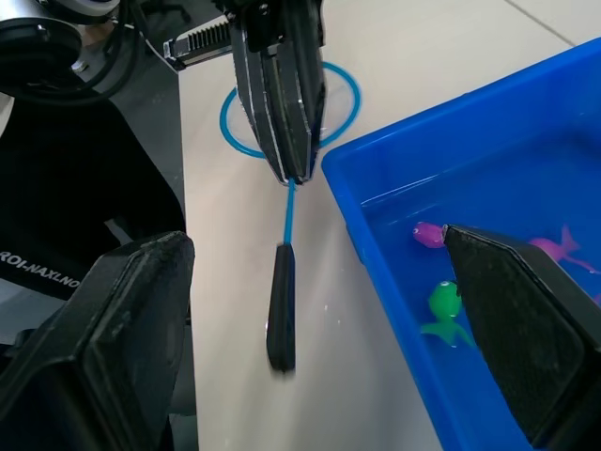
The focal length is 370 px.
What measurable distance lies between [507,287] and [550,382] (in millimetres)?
18

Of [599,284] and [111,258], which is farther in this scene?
[599,284]

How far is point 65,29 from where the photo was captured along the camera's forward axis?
9.68 inches

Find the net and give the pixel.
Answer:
(289, 203)

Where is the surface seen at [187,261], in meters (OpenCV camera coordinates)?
(-0.028, 0.010, 0.091)

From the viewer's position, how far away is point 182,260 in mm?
87

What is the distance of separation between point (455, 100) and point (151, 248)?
223 mm

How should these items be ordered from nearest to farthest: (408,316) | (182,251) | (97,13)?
(182,251) < (408,316) < (97,13)

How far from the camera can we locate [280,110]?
13.9 centimetres

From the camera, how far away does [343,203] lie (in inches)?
8.41

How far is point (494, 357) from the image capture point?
0.078 m

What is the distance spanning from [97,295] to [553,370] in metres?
0.078

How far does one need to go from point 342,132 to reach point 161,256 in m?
0.326

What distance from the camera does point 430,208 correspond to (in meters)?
0.266

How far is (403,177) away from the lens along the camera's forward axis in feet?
0.872

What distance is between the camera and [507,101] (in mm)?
239

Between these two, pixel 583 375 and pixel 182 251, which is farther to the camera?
pixel 182 251

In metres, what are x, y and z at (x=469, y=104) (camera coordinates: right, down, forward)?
(0.108, -0.076, 0.234)
